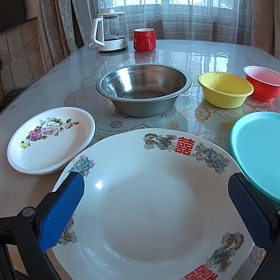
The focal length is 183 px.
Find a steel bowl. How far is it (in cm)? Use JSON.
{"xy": [144, 88], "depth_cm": 40.0}
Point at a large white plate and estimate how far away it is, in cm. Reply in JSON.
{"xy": [151, 210], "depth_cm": 17.3}
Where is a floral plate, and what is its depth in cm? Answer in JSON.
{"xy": [50, 140], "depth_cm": 26.5}
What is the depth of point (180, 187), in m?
0.194
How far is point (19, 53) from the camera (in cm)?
120.7
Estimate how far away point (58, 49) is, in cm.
112.6
